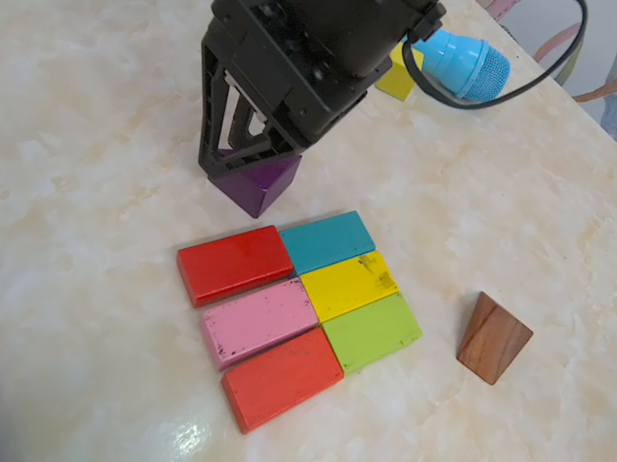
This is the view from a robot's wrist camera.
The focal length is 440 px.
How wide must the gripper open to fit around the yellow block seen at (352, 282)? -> 2.9 centimeters.
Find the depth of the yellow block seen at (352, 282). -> 27.2 centimeters.
